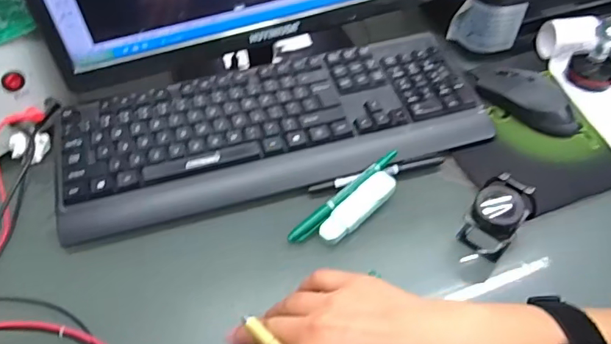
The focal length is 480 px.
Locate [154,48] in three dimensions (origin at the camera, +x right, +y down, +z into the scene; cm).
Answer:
(-15.6, -12.8, 49.3)

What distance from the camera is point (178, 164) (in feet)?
1.516

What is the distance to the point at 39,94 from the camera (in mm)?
502

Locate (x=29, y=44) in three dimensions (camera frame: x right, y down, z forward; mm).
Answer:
(-274, -126, 472)

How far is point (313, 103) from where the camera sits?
0.505m

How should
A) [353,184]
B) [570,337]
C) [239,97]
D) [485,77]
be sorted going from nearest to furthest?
[570,337] → [353,184] → [239,97] → [485,77]

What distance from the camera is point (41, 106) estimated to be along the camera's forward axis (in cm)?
50.8

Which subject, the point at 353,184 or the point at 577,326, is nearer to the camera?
the point at 577,326

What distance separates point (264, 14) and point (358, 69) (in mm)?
120

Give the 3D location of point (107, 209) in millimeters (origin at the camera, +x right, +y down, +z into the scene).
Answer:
(-185, 35, 445)

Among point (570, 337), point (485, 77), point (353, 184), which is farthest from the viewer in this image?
point (485, 77)

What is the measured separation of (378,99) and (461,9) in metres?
0.171

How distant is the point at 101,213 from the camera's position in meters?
0.443

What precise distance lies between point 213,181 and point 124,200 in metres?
0.084

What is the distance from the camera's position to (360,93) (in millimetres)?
518

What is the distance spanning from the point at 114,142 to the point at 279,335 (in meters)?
0.276

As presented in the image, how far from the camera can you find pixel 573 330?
0.865 feet

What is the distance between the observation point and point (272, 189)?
0.468 meters

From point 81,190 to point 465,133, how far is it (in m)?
0.386

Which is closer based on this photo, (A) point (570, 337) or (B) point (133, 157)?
(A) point (570, 337)

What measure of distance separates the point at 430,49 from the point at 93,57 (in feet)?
1.206

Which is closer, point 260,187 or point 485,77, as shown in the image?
point 260,187

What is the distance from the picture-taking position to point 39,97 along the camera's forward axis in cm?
50.4
